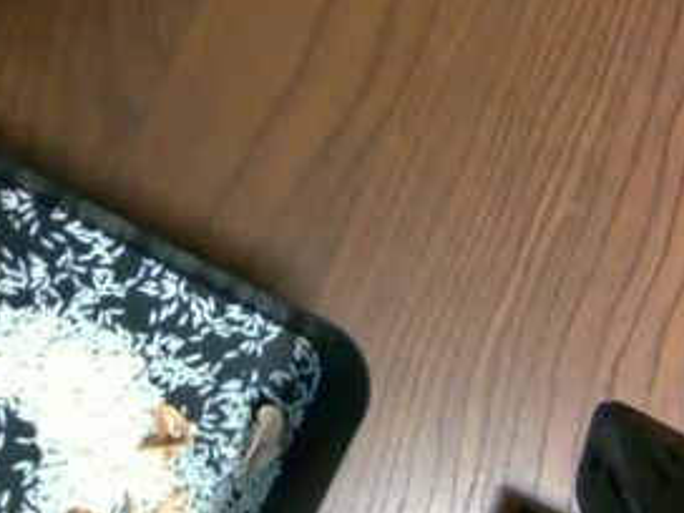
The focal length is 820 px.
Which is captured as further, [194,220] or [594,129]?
[594,129]

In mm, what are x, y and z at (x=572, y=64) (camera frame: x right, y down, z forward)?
(96, -83, 373)

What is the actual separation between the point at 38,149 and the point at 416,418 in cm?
19.2

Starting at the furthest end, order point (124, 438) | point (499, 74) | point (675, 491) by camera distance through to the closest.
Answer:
point (499, 74) → point (124, 438) → point (675, 491)

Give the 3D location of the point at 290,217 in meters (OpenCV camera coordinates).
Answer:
(-0.022, -0.016, 0.346)

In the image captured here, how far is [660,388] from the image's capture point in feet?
1.244

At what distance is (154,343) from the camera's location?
1.076 ft

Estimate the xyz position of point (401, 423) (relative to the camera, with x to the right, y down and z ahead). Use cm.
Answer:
(2.2, 6.8, 35.6)

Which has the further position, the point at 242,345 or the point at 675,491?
the point at 242,345

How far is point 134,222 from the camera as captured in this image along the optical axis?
330mm

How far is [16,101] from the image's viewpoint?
1.048ft

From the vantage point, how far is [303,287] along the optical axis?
347mm

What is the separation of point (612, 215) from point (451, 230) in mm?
69

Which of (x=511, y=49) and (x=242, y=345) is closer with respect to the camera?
(x=242, y=345)

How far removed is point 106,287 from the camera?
32.4 cm

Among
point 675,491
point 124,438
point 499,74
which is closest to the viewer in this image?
point 675,491

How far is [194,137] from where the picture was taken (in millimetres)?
337

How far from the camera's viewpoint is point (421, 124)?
358 millimetres

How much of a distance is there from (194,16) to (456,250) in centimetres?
14.8

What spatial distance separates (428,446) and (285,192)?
11.9cm

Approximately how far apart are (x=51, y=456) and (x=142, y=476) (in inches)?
1.47

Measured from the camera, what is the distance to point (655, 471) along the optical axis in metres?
0.090

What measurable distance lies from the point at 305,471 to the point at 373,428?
3.4 cm
